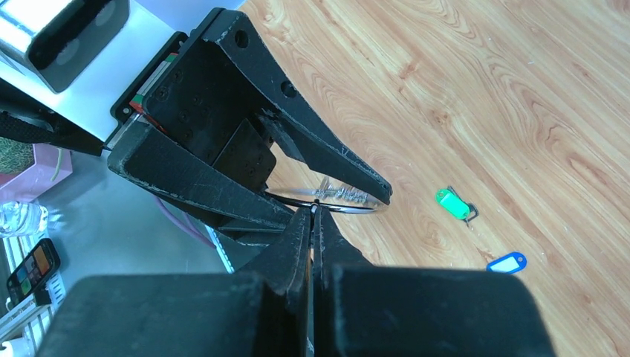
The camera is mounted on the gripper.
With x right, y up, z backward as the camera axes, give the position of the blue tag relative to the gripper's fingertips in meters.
(0.255, -0.091, -0.247)
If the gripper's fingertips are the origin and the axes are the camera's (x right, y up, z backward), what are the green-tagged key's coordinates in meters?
(0.203, -0.024, -0.272)
